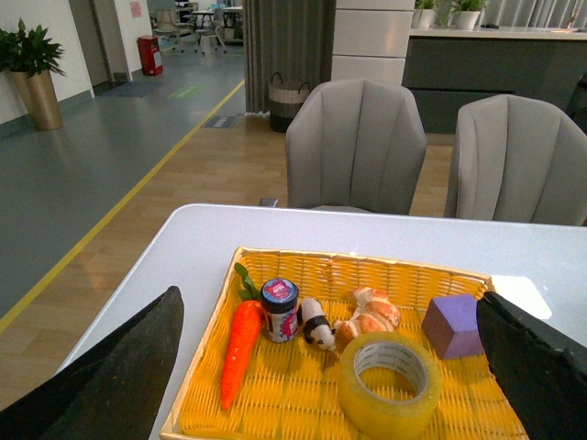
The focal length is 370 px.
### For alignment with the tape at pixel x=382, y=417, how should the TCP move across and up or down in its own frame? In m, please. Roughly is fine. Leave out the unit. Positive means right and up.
[0.08, -0.29]

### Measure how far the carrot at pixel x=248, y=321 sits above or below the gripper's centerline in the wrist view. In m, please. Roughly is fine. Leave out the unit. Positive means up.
-0.28

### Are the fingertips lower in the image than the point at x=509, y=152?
yes

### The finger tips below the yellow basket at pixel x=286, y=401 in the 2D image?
no

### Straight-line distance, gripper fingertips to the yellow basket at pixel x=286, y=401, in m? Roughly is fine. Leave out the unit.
0.38

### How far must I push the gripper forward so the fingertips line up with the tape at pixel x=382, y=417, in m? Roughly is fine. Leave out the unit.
0.15

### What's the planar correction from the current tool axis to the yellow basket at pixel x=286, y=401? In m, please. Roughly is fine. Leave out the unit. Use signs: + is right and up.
[-0.02, -0.32]

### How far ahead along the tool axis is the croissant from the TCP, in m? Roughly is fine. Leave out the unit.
0.28

